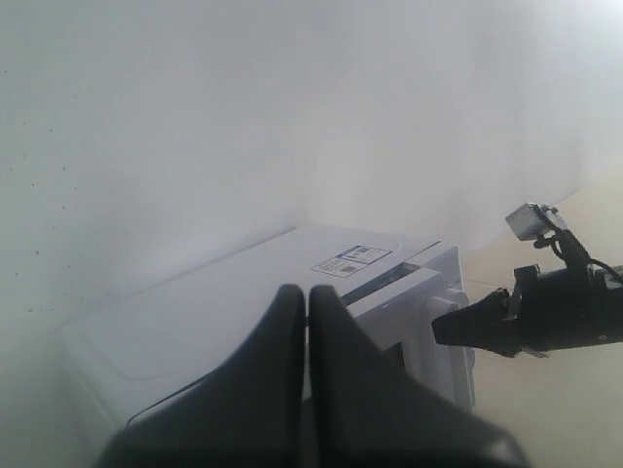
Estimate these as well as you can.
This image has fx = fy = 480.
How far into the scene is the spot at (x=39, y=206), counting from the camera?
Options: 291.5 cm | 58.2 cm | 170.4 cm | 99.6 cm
58.2 cm
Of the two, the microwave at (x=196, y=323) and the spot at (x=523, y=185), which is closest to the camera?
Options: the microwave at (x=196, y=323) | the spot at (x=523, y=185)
the microwave at (x=196, y=323)
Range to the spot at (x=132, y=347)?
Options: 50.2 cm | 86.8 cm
50.2 cm
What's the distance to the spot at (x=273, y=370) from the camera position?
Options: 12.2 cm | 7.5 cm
7.5 cm
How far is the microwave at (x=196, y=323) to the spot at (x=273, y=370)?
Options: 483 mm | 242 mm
483 mm
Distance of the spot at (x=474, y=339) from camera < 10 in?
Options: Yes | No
No
